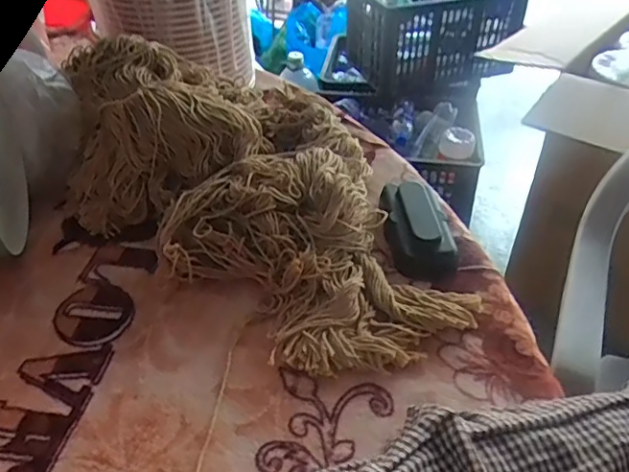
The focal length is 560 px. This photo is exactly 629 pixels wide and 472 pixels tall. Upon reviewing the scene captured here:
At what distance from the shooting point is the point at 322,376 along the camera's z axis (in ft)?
1.235

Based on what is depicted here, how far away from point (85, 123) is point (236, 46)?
0.674 ft

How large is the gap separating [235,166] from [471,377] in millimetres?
251

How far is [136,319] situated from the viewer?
42.2cm

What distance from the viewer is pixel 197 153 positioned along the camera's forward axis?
474mm

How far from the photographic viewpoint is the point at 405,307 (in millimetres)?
404

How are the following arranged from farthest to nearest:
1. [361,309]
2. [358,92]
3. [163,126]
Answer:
[358,92] > [163,126] > [361,309]

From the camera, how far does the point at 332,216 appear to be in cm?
43.4

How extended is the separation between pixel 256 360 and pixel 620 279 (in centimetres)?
95.2

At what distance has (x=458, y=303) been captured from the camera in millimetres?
413

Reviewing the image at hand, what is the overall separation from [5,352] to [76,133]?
0.196 m

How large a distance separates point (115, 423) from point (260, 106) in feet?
1.026

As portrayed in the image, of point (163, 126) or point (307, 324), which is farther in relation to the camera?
point (163, 126)

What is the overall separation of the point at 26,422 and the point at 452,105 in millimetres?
1375

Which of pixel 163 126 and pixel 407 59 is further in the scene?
pixel 407 59

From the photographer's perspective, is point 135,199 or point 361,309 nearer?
point 361,309

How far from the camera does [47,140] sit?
0.498 meters

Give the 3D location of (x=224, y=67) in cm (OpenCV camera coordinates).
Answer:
(-10.0, -18.9, 63.1)

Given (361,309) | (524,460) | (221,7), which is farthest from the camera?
(221,7)

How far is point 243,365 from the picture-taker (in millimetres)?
390

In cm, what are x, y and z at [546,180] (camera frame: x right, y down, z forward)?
(42.0, -10.0, 102.2)

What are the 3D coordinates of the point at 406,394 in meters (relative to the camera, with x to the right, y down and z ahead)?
(0.060, 0.104, 0.368)

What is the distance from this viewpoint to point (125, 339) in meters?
0.410
